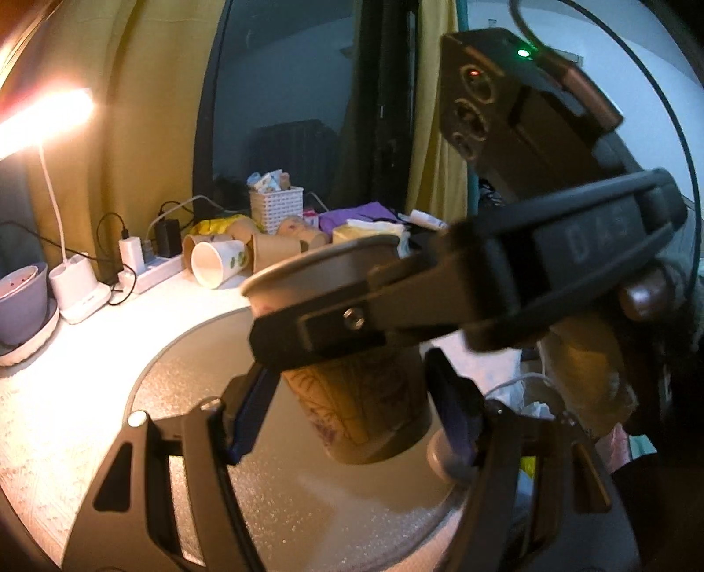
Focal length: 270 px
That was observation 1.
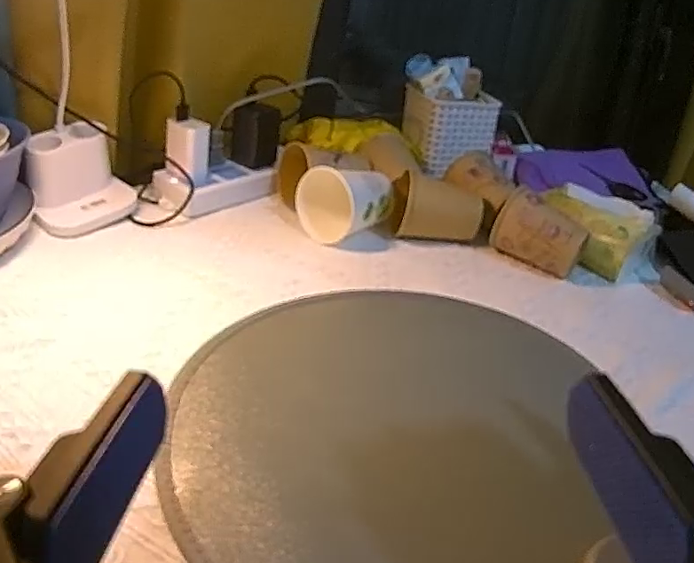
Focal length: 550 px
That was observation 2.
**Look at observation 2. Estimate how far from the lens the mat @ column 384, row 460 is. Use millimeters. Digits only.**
305

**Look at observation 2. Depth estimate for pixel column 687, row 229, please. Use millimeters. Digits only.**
585

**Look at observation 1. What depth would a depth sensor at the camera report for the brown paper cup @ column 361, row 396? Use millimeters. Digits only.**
97

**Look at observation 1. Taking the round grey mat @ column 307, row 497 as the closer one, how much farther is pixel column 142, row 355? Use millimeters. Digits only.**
94

